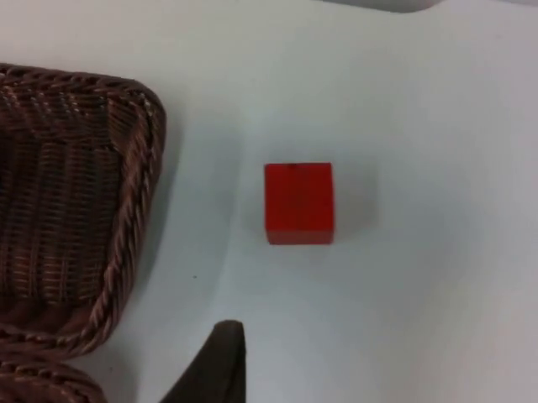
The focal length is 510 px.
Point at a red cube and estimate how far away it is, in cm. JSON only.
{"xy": [298, 202], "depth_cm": 35.5}
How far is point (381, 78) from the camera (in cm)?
43.5
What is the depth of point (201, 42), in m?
0.456
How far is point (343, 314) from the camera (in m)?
0.378
